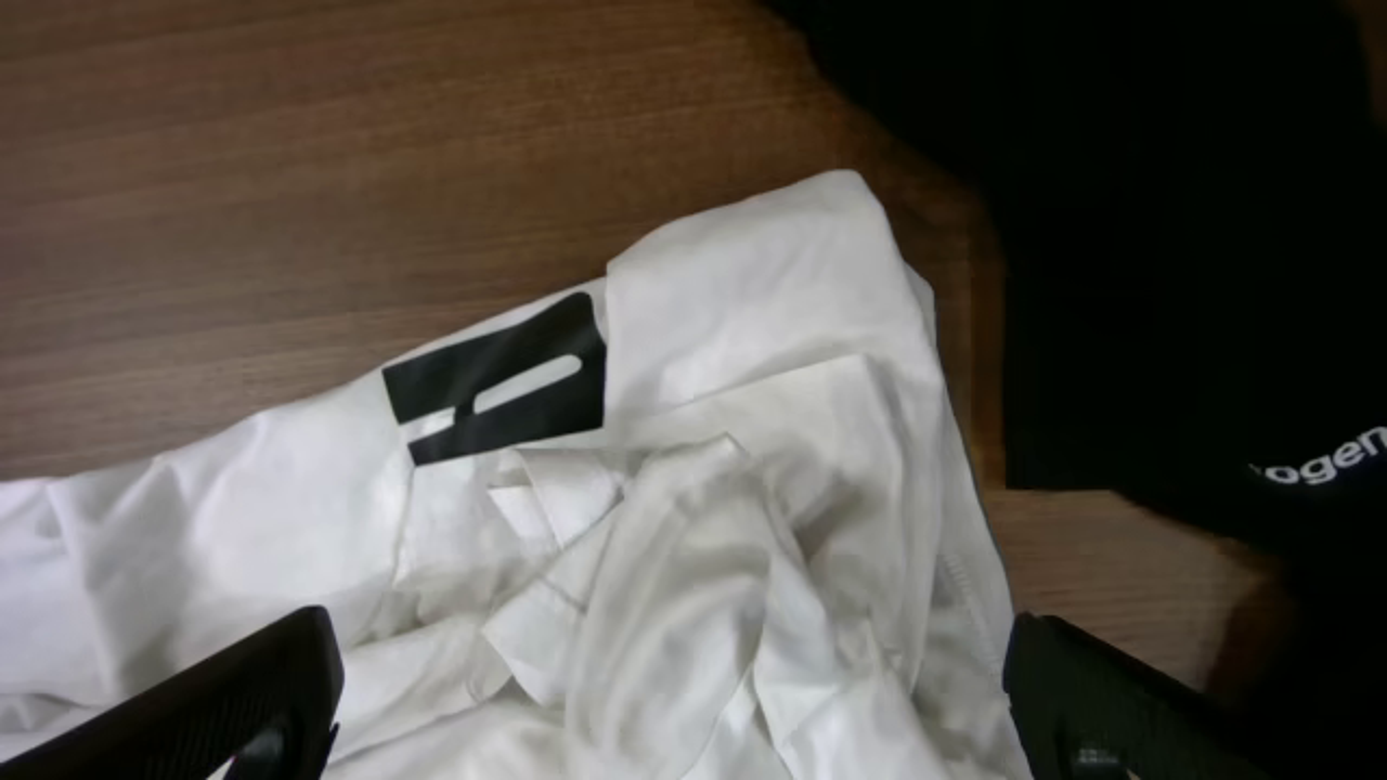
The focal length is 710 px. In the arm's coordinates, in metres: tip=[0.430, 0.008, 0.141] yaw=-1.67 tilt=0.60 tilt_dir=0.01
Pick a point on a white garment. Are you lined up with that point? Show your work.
White garment: at (503, 560)
Where the gripper would land if it went straight down: (720, 562)
Gap right in the picture ≈ -0.073 m
Gap up in the picture ≈ 0.001 m
Picture right, in the arm's axes = (cos(yaw), sin(yaw)) = (cos(-1.67), sin(-1.67)) = (-0.099, -0.995)
Picture up, in the arm's axes = (-sin(yaw), cos(yaw)) = (0.995, -0.099)
Move = gap right * picture right + gap up * picture up = -0.073 * (-0.099, -0.995) + 0.001 * (0.995, -0.099) = (0.008, 0.073) m
New position = tip + move = (0.430, 0.008) + (0.008, 0.073) = (0.438, 0.081) m
Length of the move = sqrt(0.008^2 + 0.073^2) = 0.073 m
Lined up (within 0.02 m)? 0.073 >= 0.02, so no
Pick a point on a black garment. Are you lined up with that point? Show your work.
Black garment: at (1154, 126)
Where the gripper would land if it went straight down: (720, 562)
Gap right in the picture ≈ 0.127 m
Gap up in the picture ≈ 0.127 m
Picture right, in the arm's axes = (cos(yaw), sin(yaw)) = (cos(-1.67), sin(-1.67)) = (-0.099, -0.995)
Picture up, in the arm's axes = (-sin(yaw), cos(yaw)) = (0.995, -0.099)
Move = gap right * picture right + gap up * picture up = 0.127 * (-0.099, -0.995) + 0.127 * (0.995, -0.099) = (0.114, -0.139) m
New position = tip + move = (0.430, 0.008) + (0.114, -0.139) = (0.544, -0.131) m
Length of the move = sqrt(0.114^2 + (-0.139)^2) = 0.180 m
Lined up (within 0.02 m)? 0.180 >= 0.02, so no
